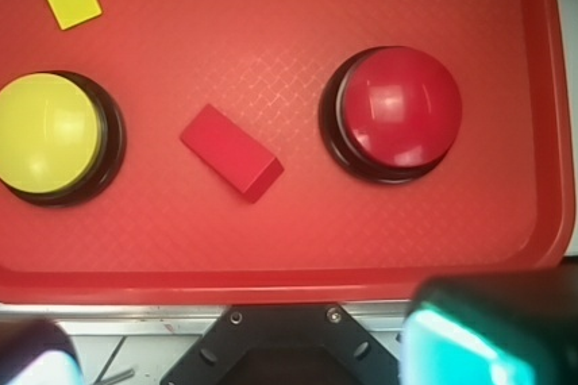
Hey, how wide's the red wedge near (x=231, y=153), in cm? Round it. ~3cm
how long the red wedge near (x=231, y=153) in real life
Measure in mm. ~65mm
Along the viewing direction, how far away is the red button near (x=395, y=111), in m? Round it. ~0.25m
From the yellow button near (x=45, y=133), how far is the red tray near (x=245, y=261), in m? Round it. ~0.14m
